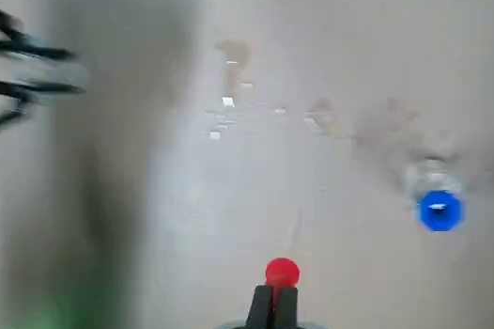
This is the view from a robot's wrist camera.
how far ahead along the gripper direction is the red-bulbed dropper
0.016 meters
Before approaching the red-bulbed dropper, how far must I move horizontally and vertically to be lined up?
Right 0.002 meters and up 0.008 meters
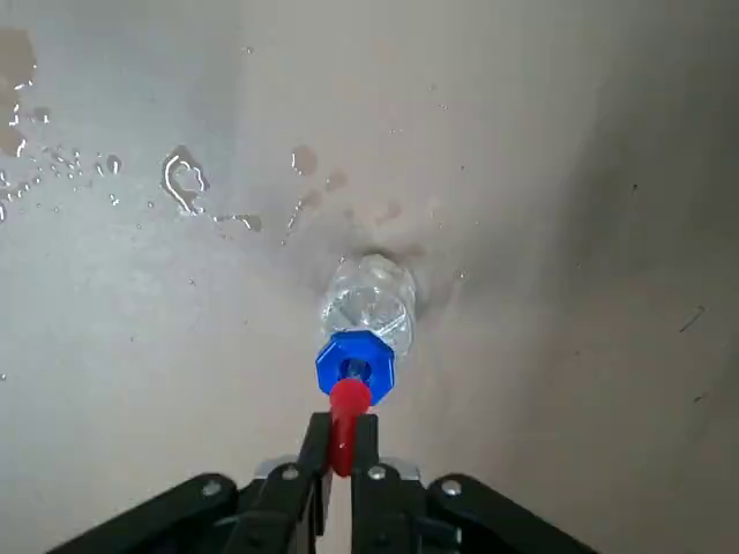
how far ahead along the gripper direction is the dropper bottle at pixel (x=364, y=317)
0.085 meters
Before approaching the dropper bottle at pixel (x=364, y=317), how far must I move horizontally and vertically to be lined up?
Right 0.005 meters and up 0.024 meters
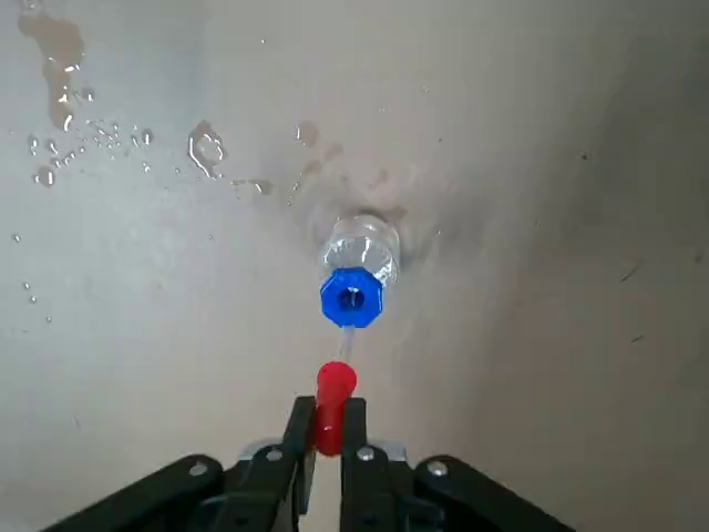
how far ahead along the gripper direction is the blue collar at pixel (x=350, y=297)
0.096 meters
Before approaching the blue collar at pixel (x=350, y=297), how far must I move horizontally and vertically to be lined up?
Right 0.005 meters and up 0.027 meters
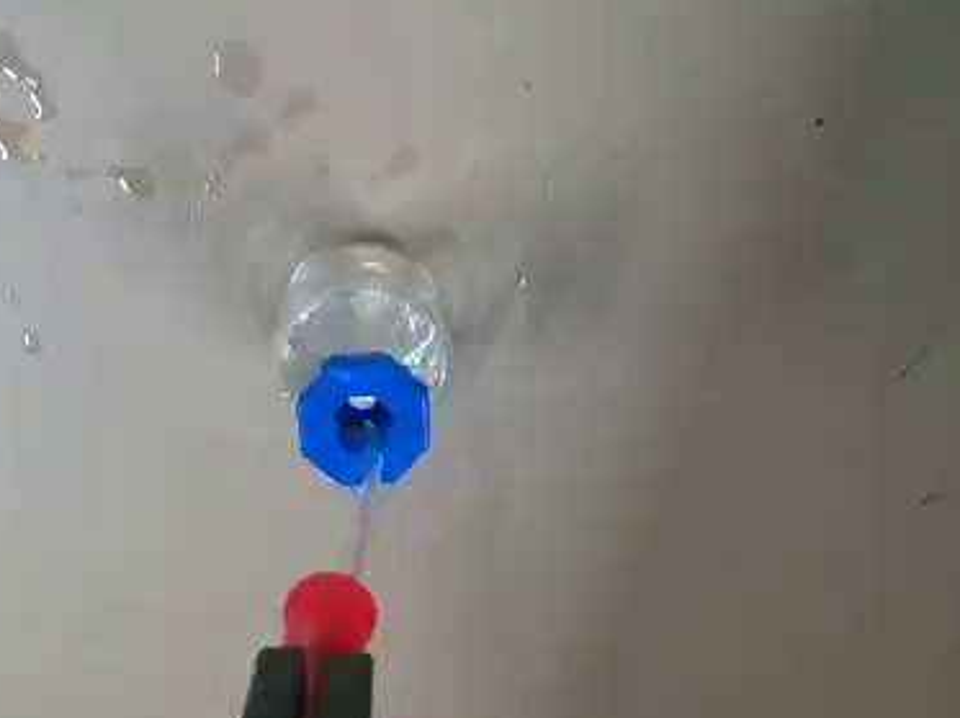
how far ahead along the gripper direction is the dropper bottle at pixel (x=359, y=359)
0.112 meters
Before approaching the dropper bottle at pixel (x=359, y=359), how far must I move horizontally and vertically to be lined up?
Right 0.004 meters and up 0.039 meters
